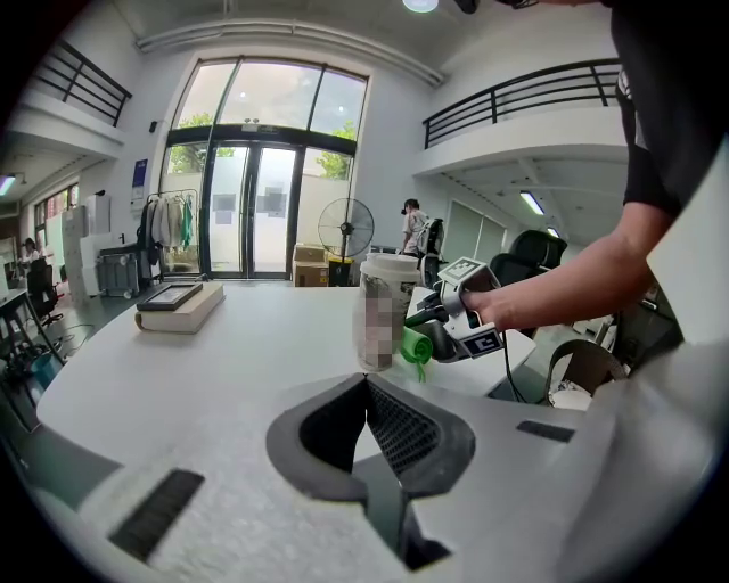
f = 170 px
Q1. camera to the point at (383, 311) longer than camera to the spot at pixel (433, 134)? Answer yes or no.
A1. no

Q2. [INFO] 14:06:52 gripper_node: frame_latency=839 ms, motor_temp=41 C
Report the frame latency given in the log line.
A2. 839 ms

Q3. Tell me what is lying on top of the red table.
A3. The table is white, not red, and it has a book, a tumbler and a green rolled-up item on it.

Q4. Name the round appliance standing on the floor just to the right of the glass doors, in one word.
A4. Fan

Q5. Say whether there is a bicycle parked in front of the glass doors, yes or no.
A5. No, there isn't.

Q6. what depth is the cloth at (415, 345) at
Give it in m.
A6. 0.26 metres

